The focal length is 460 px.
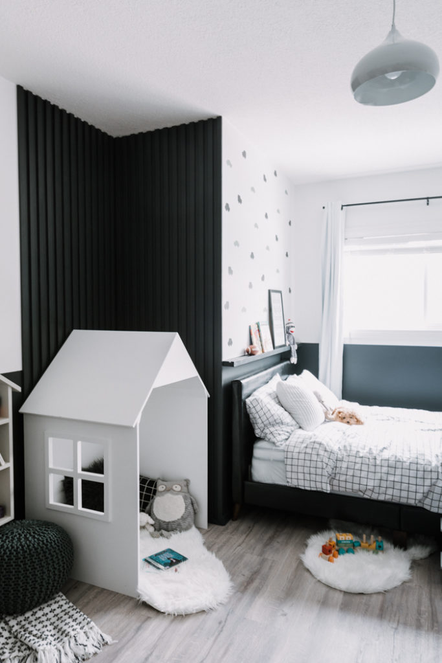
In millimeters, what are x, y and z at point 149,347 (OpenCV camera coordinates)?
(-394, 87, 2498)

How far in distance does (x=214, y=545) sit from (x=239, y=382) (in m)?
0.99

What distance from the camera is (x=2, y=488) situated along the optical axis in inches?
89.0

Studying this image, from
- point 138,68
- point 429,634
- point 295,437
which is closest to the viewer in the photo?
point 429,634

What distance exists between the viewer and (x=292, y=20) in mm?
1931

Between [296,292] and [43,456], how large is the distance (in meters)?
2.89

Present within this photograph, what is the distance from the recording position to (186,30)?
1.99m

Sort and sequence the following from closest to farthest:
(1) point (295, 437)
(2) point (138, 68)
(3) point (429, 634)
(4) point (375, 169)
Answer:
(3) point (429, 634)
(2) point (138, 68)
(1) point (295, 437)
(4) point (375, 169)

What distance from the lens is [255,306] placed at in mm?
3553

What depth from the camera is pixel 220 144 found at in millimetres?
2916

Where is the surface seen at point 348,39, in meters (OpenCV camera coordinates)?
(0.58, -1.33, 2.07)

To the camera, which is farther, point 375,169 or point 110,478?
point 375,169

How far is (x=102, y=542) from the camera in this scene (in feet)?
7.41

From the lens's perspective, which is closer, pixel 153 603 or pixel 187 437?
pixel 153 603

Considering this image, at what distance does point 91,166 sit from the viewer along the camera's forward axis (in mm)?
3041

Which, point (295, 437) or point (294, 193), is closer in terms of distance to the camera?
point (295, 437)

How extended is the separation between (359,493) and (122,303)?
6.53ft

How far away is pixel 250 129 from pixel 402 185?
1.69 metres

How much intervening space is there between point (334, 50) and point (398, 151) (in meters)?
1.67

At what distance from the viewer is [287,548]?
105 inches

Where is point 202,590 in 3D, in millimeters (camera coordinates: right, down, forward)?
(-88, 1253, 2207)

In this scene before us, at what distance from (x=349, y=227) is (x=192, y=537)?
9.91ft

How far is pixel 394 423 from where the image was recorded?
333 centimetres
